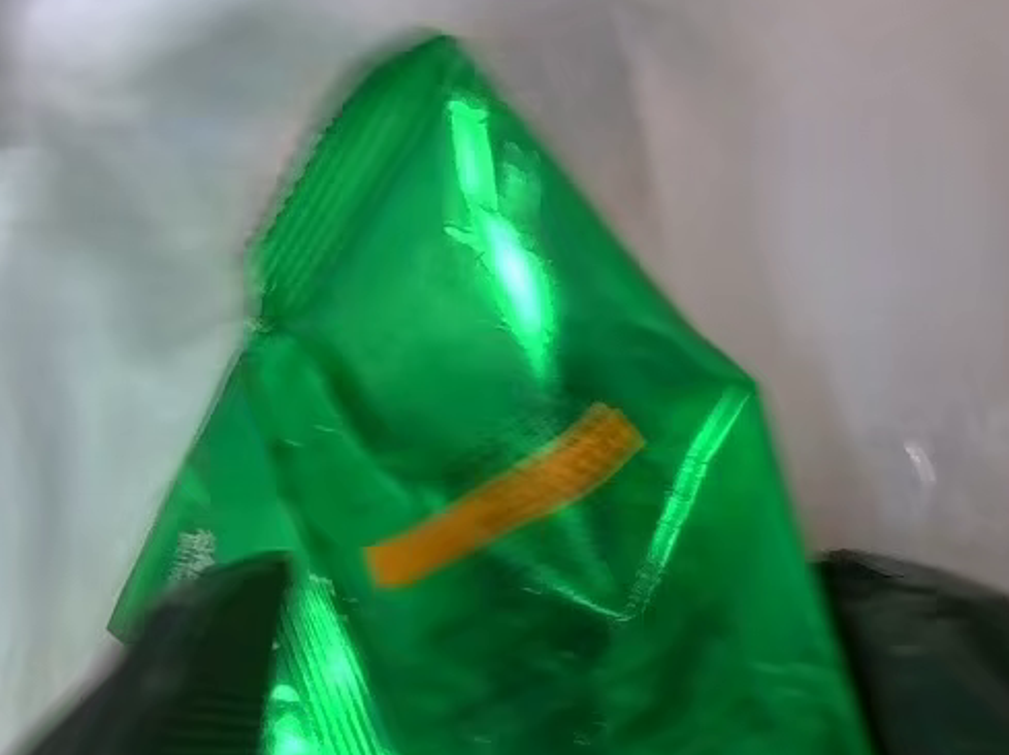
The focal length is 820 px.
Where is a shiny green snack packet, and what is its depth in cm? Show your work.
Position in the image: (527, 475)
Edges: (341, 626), (778, 470)
Apparent size = sqrt((778 - 341)^2 + (626 - 470)^2) = 464 px
Physical size: about 5.8 cm
Depth = focal length * physical size / apparent size = 820 * 5.8 / 464 = 10.2 cm
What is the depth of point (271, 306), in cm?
12.2
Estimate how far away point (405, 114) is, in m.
0.111
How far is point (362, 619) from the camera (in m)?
0.107
